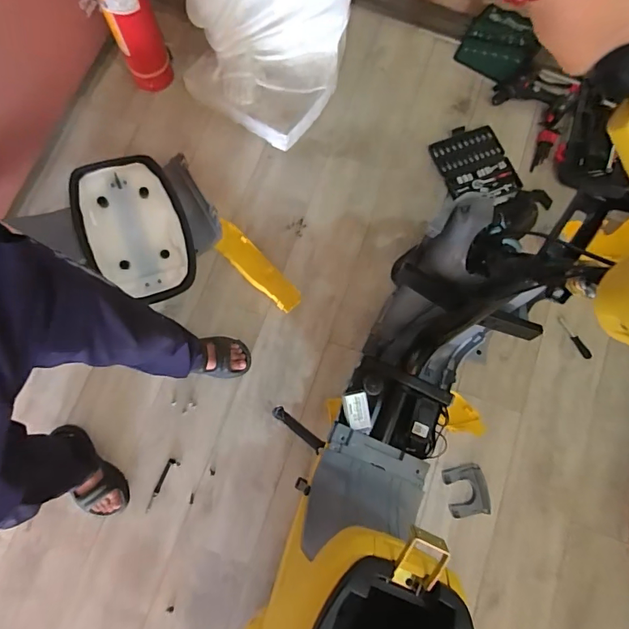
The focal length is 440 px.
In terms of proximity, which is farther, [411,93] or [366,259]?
[411,93]

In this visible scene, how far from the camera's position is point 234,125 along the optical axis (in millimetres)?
1381

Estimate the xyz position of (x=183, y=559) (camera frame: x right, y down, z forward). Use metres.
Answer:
(-0.354, 0.663, 1.187)

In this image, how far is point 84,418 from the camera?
1207 mm

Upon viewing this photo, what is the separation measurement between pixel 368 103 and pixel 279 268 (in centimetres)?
62.8

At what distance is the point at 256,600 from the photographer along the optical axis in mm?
1179

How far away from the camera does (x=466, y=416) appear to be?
1206mm

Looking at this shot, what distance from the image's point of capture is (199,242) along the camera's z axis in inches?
49.40

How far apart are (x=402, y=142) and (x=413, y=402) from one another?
0.869 metres

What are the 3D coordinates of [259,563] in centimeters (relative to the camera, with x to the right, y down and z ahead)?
(-14.6, 66.2, 116.9)

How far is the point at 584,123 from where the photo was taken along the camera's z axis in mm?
1381

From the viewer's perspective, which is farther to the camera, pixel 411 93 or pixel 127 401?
pixel 411 93

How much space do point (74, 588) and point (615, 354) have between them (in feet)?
5.331

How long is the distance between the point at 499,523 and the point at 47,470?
115.2cm

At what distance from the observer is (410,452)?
38.71 inches

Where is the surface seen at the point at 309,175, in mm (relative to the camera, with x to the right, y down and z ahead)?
(-14, -442, 1398)

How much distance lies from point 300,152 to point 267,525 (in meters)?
1.116

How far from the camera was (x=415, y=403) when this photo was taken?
100.5 cm

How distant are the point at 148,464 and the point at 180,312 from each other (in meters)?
0.430

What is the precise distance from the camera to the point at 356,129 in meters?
1.431
